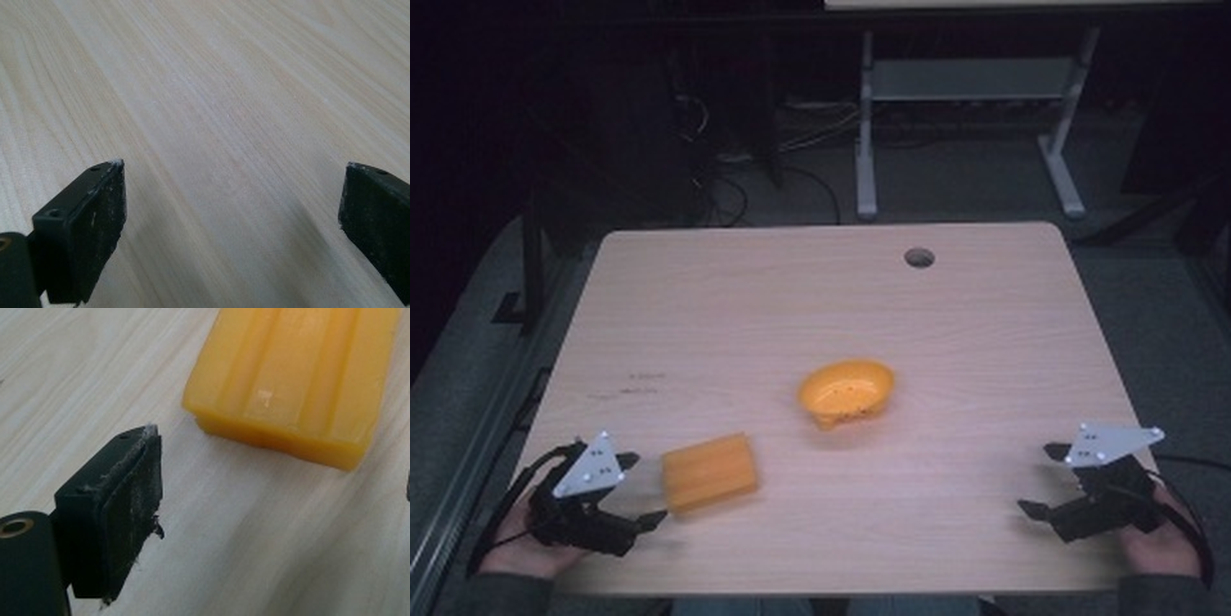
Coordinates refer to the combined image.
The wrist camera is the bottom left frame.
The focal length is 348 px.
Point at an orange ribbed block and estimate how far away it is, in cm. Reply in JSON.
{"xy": [300, 345], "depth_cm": 13.1}
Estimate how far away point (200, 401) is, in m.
0.128
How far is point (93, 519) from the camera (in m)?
0.064
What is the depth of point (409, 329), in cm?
16.4
